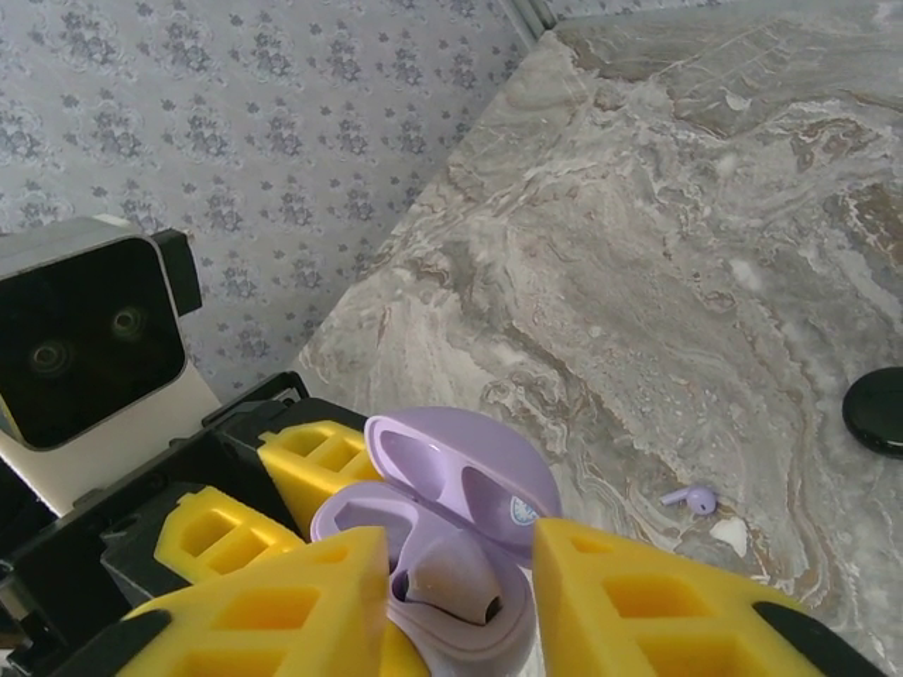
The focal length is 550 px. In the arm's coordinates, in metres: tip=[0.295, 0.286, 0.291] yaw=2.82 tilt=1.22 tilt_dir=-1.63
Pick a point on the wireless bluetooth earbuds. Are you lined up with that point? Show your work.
Wireless bluetooth earbuds: pixel (449, 576)
Spot straight below the gripper: (485, 559)
Error right in the image ≈ -0.005 m
Error up in the image ≈ -0.003 m
Image right, in the arm's axes = (cos(yaw), sin(yaw)) = (cos(2.82), sin(2.82)) = (-0.949, 0.316)
Image up, in the arm's axes = (-sin(yaw), cos(yaw)) = (-0.316, -0.949)
Move = error right × image right + error up × image up = -0.005 × (-0.949, 0.316) + (-0.003) × (-0.316, -0.949) = (0.006, 0.001) m
New position = tip + move = (0.295, 0.286) + (0.006, 0.001) = (0.301, 0.287) m
Length of the move = √(0.006² + 0.001²) = 0.006 m
Lined up (within 0.02 m)? 0.006 < 0.02, so yes
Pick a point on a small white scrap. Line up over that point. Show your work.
Small white scrap: pixel (730, 533)
Spot straight below the gripper: (485, 559)
Error right in the image ≈ 0.002 m
Error up in the image ≈ 0.081 m
Image right, in the arm's axes = (cos(yaw), sin(yaw)) = (cos(2.82), sin(2.82)) = (-0.949, 0.316)
Image up, in the arm's axes = (-sin(yaw), cos(yaw)) = (-0.316, -0.949)
Move = error right × image right + error up × image up = 0.002 × (-0.949, 0.316) + 0.081 × (-0.316, -0.949) = (-0.027, -0.076) m
New position = tip + move = (0.295, 0.286) + (-0.027, -0.076) = (0.268, 0.210) m
Length of the move = √((-0.027)² + (-0.076)²) = 0.081 m
Lined up already (within 0.02 m)? 0.081 ≥ 0.02, so no
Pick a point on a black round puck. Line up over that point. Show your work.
Black round puck: pixel (878, 412)
Spot straight below the gripper: (485, 559)
Error right in the image ≈ 0.093 m
Error up in the image ≈ 0.116 m
Image right, in the arm's axes = (cos(yaw), sin(yaw)) = (cos(2.82), sin(2.82)) = (-0.949, 0.316)
Image up, in the arm's axes = (-sin(yaw), cos(yaw)) = (-0.316, -0.949)
Move = error right × image right + error up × image up = 0.093 × (-0.949, 0.316) + 0.116 × (-0.316, -0.949) = (-0.125, -0.081) m
New position = tip + move = (0.295, 0.286) + (-0.125, -0.081) = (0.170, 0.205) m
Length of the move = √((-0.125)² + (-0.081)²) = 0.149 m
Lined up already (within 0.02 m)? 0.149 ≥ 0.02, so no
